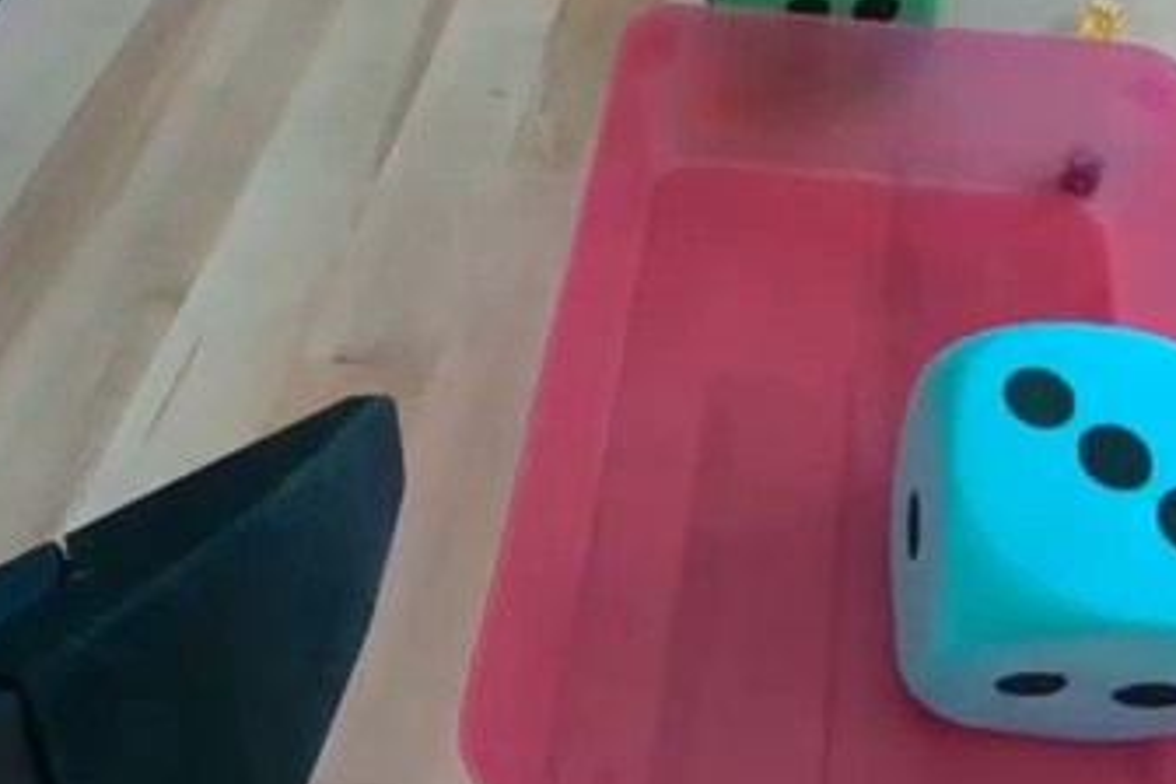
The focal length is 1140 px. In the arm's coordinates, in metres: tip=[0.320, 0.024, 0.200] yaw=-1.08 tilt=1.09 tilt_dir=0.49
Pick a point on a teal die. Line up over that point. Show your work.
Teal die: at (1083, 614)
Where the gripper would land: below the image
Offset right in the image ≈ 0.062 m
Offset up in the image ≈ 0.044 m
Image right, in the arm's axes = (cos(yaw), sin(yaw)) = (cos(-1.08), sin(-1.08)) = (0.471, -0.882)
Image up, in the arm's axes = (-sin(yaw), cos(yaw)) = (0.882, 0.471)
Move = offset right · image right + offset up · image up = 0.062 · (0.471, -0.882) + 0.044 · (0.882, 0.471) = (0.068, -0.034) m
Target = tip + move = (0.320, 0.024) + (0.068, -0.034) = (0.388, -0.010) m
Length of the move = √(0.068² + (-0.034)²) = 0.076 m
Lined up before moving (within 0.02 m)? 0.076 ≥ 0.02, so no
